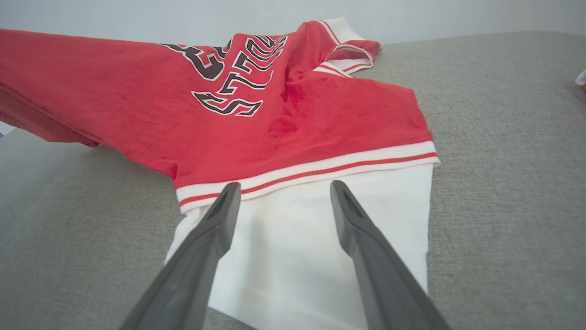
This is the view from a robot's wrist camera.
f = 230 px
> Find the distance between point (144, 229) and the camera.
15.8 centimeters
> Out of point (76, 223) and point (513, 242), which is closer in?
point (513, 242)
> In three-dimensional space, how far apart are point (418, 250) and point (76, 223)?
24.8 centimeters
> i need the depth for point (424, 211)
12.8 centimeters
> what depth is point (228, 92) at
21.7 centimeters
